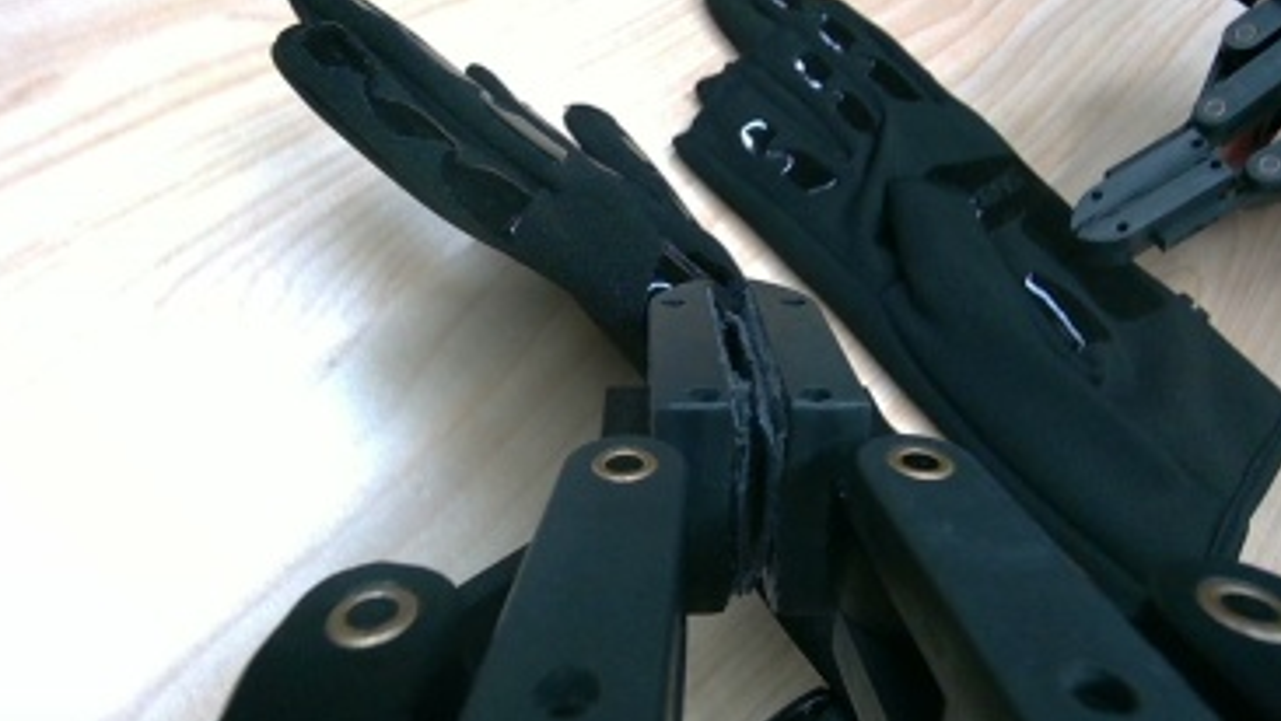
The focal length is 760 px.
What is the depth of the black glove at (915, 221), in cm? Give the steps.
True size ≈ 19.9 cm
Opposite edges: (738, 52), (1242, 533)
Apparent size = sqrt((1242 - 738)^2 + (533 - 52)^2) = 697 px
Distance = focal length * true size / apparent size = 760 * 19.9 / 697 = 21.7 cm
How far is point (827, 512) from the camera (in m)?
0.086
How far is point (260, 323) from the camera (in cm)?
16.6
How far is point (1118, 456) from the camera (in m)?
0.198
